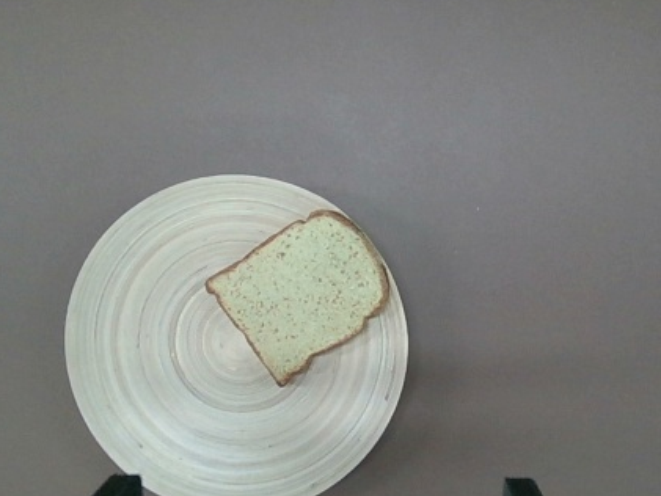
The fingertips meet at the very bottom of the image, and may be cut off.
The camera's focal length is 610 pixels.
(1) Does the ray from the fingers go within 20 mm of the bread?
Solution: No.
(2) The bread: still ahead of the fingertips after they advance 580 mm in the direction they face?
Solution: No.
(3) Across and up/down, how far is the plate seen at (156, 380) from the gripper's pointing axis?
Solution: Move 181 mm to the left and 83 mm down.
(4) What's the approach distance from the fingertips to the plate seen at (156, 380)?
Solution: I'd say 387 mm.
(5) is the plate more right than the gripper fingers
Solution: No.
